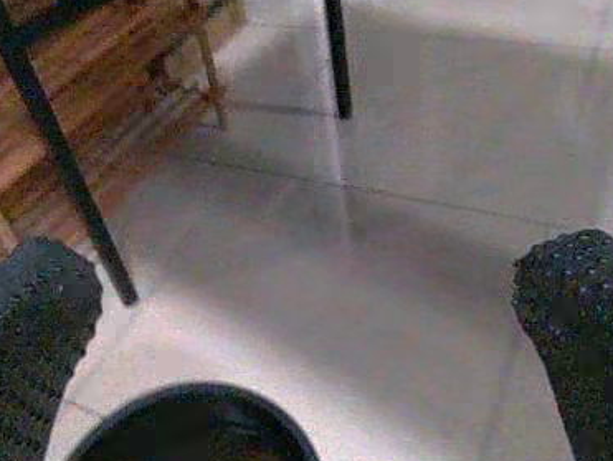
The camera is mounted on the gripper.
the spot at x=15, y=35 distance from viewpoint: 77.2 centimetres
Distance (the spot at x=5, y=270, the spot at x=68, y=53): 114.9 centimetres
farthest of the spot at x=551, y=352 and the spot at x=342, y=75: the spot at x=342, y=75
